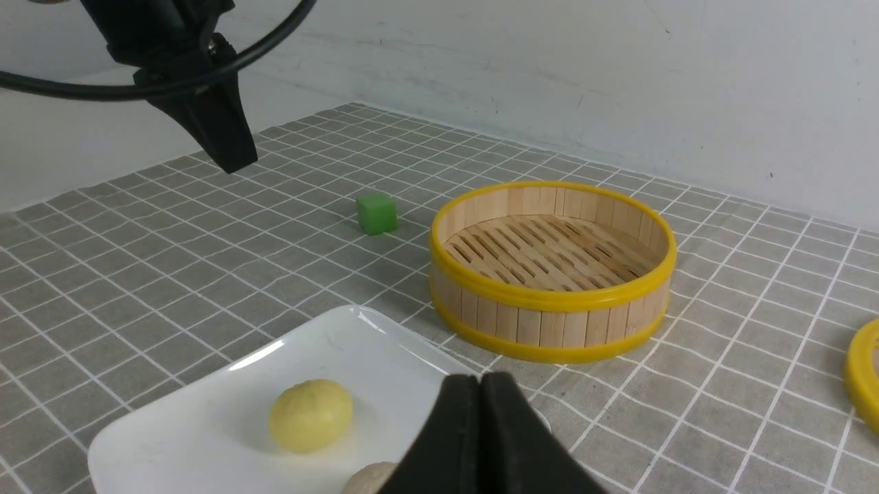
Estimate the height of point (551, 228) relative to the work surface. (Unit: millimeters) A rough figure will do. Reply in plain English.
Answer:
Point (551, 228) is 31 mm above the work surface.
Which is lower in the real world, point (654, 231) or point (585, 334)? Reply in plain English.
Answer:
The one that's lower is point (585, 334).
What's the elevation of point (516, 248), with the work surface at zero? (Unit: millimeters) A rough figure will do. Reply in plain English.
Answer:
Measured up from the work surface, point (516, 248) is at 31 mm.
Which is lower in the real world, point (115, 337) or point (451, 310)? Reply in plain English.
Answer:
Of point (115, 337) and point (451, 310), point (115, 337) is lower.
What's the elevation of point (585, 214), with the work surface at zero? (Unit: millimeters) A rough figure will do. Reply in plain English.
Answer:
Relative to the work surface, the height of point (585, 214) is 40 mm.
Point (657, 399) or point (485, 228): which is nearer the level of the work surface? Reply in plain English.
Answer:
Of point (657, 399) and point (485, 228), point (657, 399) is lower.
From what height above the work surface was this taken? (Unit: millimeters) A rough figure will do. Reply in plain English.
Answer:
The camera is 330 mm above the work surface.
